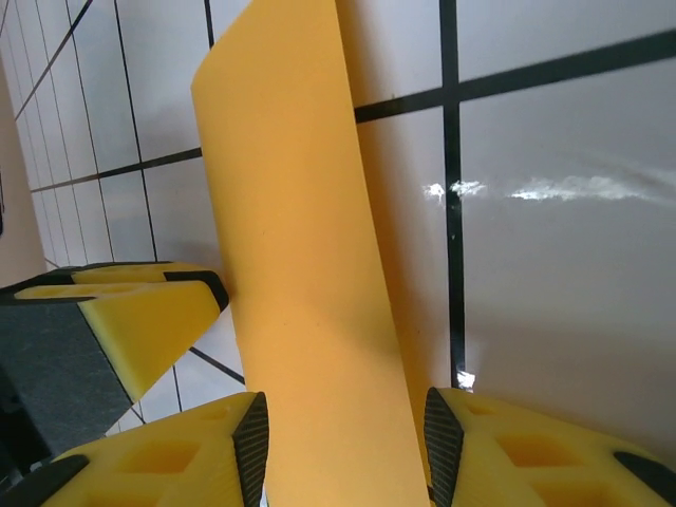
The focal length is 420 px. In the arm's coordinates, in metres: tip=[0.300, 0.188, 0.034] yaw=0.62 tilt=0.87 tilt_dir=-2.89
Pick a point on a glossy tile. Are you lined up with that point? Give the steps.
Glossy tile: pixel (165, 39)
Where the gripper would land if lowered straight down: (400, 384)
Error right in the image ≈ -0.132 m
Error up in the image ≈ 0.113 m
Image right, in the arm's axes = (cos(yaw), sin(yaw)) = (cos(0.62), sin(0.62)) = (0.814, 0.581)
Image up, in the arm's axes = (-sin(yaw), cos(yaw)) = (-0.581, 0.814)
Move = error right × image right + error up × image up = -0.132 × (0.814, 0.581) + 0.113 × (-0.581, 0.814) = (-0.173, 0.015) m
Target = tip + move = (0.300, 0.188) + (-0.173, 0.015) = (0.127, 0.203) m
Distance to move = √((-0.173)² + 0.015²) = 0.174 m
Lined up (within 0.02 m)? 0.174 ≥ 0.02, so no
